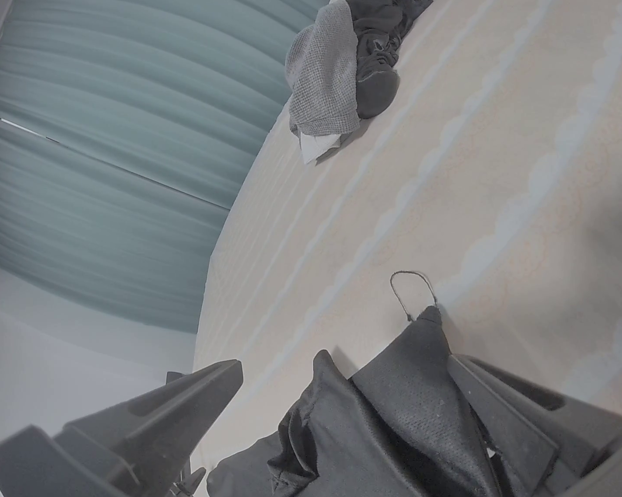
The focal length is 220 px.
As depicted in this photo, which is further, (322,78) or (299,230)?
(299,230)

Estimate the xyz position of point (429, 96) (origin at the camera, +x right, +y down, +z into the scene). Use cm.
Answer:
(10.4, -14.1, 16.5)

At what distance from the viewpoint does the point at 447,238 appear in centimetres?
11.9

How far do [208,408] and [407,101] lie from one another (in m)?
0.274

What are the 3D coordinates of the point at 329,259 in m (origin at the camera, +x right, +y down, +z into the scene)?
(0.018, 0.011, 0.223)

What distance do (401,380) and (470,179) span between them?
125 mm

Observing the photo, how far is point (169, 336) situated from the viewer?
219.0 cm

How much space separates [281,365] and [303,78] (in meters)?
0.322

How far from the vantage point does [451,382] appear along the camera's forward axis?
0.273 ft

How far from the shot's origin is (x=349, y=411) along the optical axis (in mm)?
126

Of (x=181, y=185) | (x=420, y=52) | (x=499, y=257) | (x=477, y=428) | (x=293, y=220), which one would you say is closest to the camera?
(x=477, y=428)

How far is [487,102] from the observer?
0.364 ft

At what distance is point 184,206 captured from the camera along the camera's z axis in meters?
1.529

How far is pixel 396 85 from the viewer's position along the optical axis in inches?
8.46

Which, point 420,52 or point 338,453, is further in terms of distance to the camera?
point 420,52

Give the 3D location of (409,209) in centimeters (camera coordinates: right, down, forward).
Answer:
(7.1, -2.9, 15.3)

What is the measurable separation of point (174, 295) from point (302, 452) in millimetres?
2336

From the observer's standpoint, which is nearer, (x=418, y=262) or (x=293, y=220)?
(x=418, y=262)

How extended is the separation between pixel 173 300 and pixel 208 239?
0.893 m

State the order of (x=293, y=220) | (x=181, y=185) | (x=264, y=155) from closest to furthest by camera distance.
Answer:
(x=293, y=220) < (x=264, y=155) < (x=181, y=185)

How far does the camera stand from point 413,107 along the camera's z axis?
180 mm

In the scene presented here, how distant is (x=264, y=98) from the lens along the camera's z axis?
3.957 feet

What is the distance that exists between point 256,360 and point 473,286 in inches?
11.75
